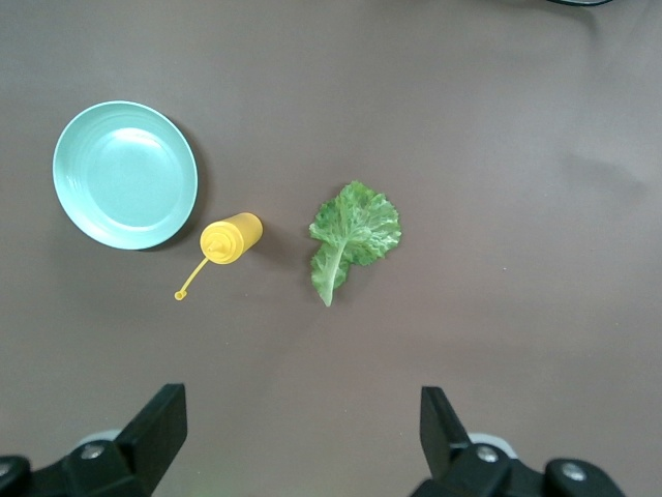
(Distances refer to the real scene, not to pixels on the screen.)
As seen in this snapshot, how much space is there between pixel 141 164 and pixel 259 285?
0.237 m

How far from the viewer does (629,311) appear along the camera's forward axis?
0.590 meters

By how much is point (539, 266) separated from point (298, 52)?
17.88 inches

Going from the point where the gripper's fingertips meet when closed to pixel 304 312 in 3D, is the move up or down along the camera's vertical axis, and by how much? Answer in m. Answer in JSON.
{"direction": "down", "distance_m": 0.033}

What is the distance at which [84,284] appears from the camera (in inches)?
23.46

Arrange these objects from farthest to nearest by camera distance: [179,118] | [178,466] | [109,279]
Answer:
1. [178,466]
2. [109,279]
3. [179,118]

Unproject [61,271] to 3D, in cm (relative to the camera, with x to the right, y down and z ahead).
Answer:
(-40.7, 3.2, 59.3)

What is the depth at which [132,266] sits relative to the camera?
1.934 ft

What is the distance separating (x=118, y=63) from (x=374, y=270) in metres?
0.456

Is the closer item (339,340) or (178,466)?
(339,340)

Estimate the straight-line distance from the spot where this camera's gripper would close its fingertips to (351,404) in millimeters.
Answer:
494

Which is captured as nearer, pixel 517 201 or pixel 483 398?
pixel 517 201

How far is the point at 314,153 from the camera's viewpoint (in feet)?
1.832

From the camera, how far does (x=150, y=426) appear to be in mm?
121

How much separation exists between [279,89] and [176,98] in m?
0.144

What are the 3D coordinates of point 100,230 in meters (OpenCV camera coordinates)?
(-0.329, -0.028, 0.562)

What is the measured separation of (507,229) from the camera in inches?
22.50

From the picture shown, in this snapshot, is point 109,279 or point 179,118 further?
point 109,279

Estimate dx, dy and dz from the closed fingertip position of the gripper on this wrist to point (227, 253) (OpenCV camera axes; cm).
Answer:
(-10.4, -5.6, 26.8)

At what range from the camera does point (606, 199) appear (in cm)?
56.2

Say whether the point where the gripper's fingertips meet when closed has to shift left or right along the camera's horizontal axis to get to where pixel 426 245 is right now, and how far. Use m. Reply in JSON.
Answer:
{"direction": "right", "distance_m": 0.145}

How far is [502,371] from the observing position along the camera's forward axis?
60.9 centimetres

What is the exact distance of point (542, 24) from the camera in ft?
1.723

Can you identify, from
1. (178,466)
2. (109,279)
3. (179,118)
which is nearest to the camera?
(179,118)

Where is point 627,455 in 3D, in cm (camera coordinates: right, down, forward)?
(46.6, 32.5, 63.0)

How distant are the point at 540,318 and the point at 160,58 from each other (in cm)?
65.5

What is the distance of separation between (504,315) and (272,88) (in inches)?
18.32
